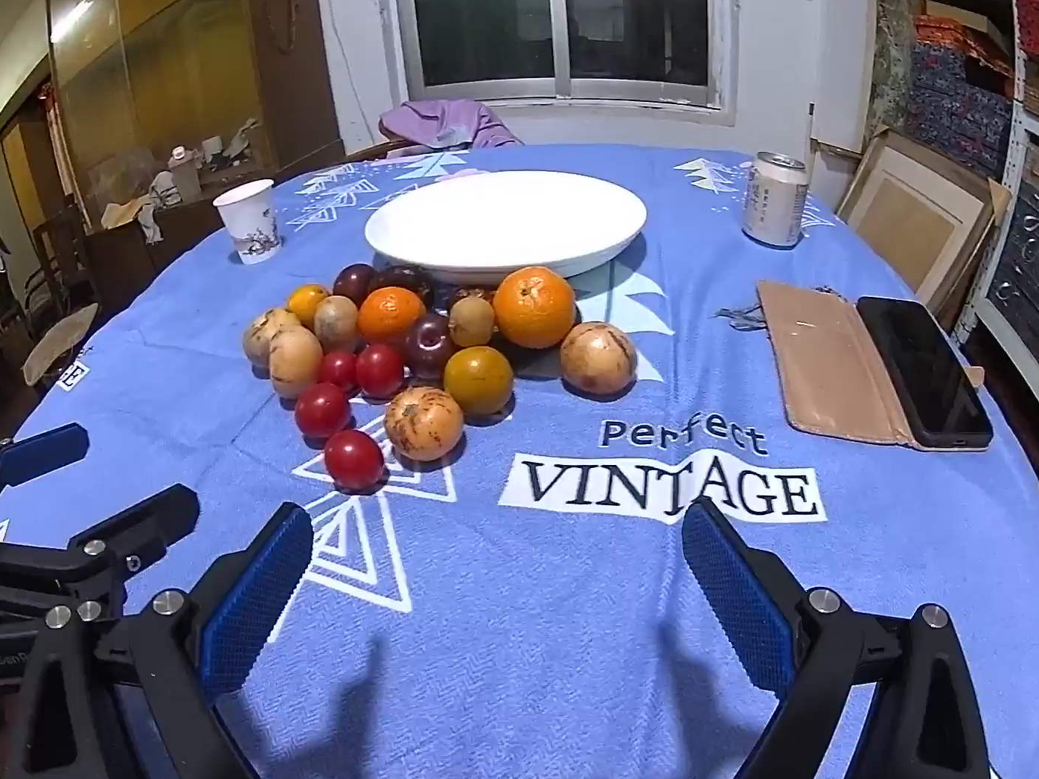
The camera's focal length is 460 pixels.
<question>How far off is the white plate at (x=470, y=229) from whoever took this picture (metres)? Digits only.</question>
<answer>0.440</answer>
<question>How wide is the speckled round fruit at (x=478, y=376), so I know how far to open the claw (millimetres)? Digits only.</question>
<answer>36</answer>
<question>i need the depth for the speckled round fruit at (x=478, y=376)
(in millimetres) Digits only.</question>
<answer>238</answer>
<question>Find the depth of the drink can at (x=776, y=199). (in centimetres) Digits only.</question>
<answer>36.6</answer>
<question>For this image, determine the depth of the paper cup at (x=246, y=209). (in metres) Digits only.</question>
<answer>0.422</answer>
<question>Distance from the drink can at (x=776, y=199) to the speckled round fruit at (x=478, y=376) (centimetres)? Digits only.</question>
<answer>35.5</answer>
